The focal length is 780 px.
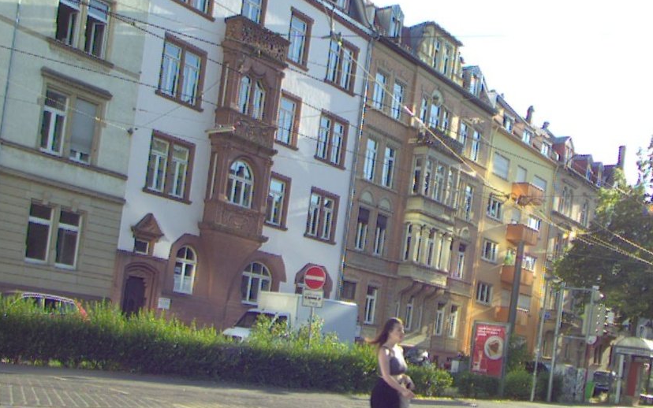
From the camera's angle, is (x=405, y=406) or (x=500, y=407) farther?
(x=500, y=407)

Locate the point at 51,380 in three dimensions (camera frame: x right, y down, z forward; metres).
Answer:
(-5.27, 3.24, 14.53)

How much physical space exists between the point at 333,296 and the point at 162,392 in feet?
85.4

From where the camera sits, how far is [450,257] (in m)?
50.4

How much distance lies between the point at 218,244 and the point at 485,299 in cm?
2607

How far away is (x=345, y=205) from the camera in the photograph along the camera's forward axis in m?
41.6

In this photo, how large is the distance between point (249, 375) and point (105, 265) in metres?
13.3

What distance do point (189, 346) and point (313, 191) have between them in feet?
71.8

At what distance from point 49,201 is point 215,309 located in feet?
29.8

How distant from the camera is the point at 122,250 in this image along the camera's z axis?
30.8m

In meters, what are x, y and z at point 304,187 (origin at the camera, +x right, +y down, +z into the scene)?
(-1.12, -0.73, 39.11)

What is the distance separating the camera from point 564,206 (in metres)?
63.4

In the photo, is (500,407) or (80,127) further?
(80,127)

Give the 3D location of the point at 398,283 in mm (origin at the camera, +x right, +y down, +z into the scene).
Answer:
(4167, 4433, 44935)

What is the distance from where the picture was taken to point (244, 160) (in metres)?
35.0

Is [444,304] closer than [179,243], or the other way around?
[179,243]

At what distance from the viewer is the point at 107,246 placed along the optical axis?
3026 centimetres

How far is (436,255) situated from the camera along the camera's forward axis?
4674 cm

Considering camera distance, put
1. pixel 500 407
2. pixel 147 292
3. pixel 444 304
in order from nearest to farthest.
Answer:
pixel 500 407
pixel 147 292
pixel 444 304

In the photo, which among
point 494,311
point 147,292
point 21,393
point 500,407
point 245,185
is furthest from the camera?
point 494,311

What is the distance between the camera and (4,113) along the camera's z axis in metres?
27.1

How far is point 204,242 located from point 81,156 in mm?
6537

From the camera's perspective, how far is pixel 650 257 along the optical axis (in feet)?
161
